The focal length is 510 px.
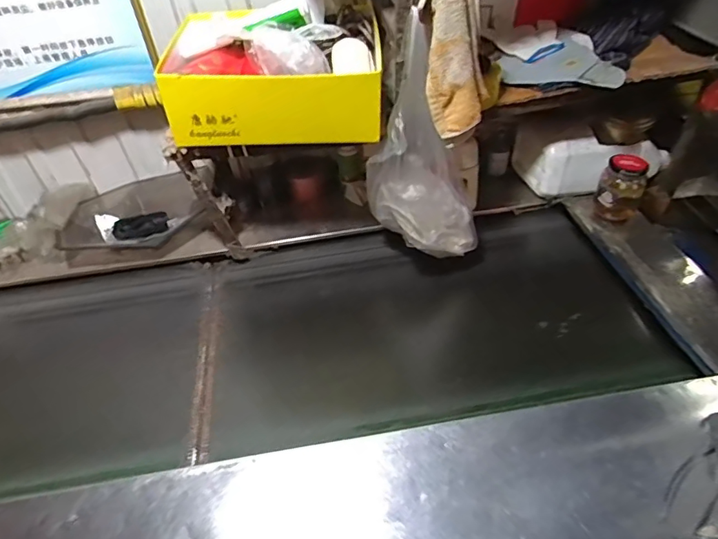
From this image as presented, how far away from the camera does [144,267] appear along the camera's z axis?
1069 millimetres

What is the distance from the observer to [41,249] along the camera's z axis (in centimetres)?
106.9

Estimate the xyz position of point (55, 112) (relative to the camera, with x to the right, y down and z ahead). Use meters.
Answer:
(-0.604, -0.313, 1.014)

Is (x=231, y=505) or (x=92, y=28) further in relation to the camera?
(x=92, y=28)

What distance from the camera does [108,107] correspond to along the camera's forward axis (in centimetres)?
103.2

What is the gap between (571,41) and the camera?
929 mm

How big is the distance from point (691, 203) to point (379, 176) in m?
0.805

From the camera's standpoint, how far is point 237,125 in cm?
80.4

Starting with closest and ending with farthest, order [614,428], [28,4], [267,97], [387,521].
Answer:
[387,521] → [614,428] → [267,97] → [28,4]

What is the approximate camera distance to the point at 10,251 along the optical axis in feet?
3.502

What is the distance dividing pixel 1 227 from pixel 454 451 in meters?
1.107

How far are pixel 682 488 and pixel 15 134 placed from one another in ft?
4.351

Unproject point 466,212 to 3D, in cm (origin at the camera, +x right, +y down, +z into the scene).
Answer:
(19.5, -10.4, 92.4)

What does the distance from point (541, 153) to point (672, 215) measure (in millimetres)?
412

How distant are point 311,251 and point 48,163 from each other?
60.9cm

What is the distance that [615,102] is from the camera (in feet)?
3.269

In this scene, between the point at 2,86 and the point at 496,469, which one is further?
the point at 2,86

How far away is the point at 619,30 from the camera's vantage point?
0.889m

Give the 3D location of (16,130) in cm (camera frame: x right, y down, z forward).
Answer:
(-71.7, -29.1, 106.6)

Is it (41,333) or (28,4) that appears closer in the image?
(28,4)

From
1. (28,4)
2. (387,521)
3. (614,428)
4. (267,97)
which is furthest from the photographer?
(28,4)

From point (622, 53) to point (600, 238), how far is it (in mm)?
344

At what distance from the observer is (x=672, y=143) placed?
111.2 cm
